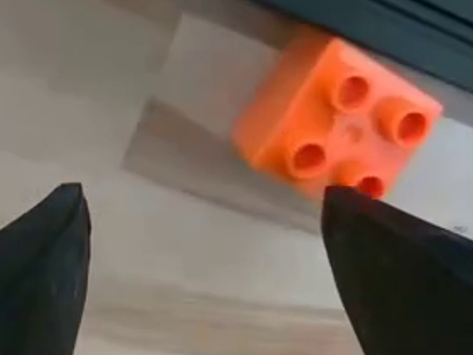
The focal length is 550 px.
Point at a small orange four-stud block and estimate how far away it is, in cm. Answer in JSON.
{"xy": [340, 120], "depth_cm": 12.0}
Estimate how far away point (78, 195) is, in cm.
10.2
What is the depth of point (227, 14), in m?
0.129
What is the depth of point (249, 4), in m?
0.128
